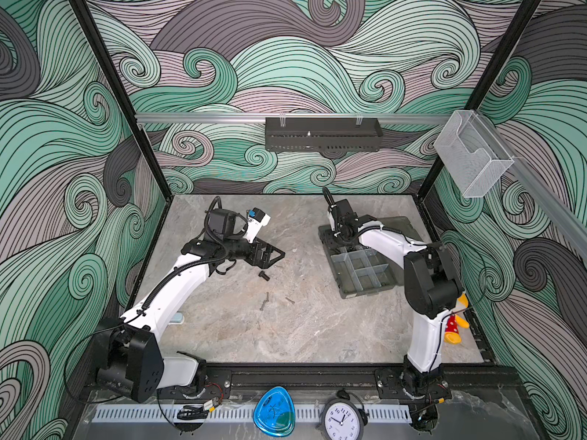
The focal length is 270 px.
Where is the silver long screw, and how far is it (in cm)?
(268, 293), 93.2 cm
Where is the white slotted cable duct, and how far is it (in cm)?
(391, 413), 71.4 cm
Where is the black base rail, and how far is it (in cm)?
(459, 384), 76.3 cm
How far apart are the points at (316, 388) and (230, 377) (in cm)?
24.6
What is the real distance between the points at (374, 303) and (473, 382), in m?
0.330
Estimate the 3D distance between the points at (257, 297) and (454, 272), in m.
0.604
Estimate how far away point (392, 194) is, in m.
1.255
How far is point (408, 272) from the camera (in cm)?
53.4
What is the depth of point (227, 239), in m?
0.682
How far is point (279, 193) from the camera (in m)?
1.256
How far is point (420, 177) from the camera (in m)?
1.202
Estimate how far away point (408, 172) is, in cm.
119.3
